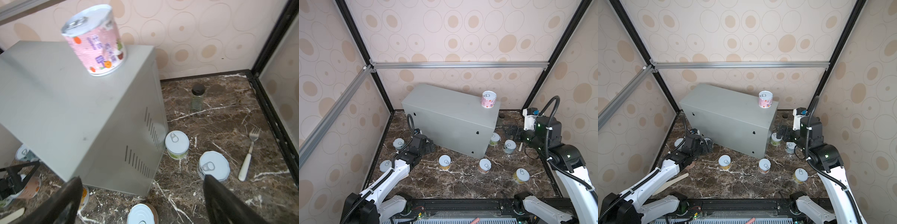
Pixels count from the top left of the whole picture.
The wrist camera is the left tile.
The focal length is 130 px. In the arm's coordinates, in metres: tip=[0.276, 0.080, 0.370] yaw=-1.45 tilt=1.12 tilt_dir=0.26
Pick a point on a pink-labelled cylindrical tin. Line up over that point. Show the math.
Pink-labelled cylindrical tin: pixel (96, 42)
Where the gripper would land: (174, 202)
Gap right in the picture ≈ -0.048 m
Gap up in the picture ≈ 0.147 m
Picture right, in the arm's axes = (cos(yaw), sin(yaw)) = (cos(-1.45), sin(-1.45)) = (0.121, -0.993)
Picture up, in the arm's axes = (-sin(yaw), cos(yaw)) = (0.993, 0.121)
Move = gap right * picture right + gap up * picture up = -0.048 * (0.121, -0.993) + 0.147 * (0.993, 0.121) = (0.140, 0.065) m
New position = tip + move = (0.276, 0.080) + (0.140, 0.065) = (0.416, 0.145) m
Distance to move = sqrt(0.140^2 + 0.065^2) = 0.154 m
Lined up before the move (within 0.02 m)? 0.154 >= 0.02, so no
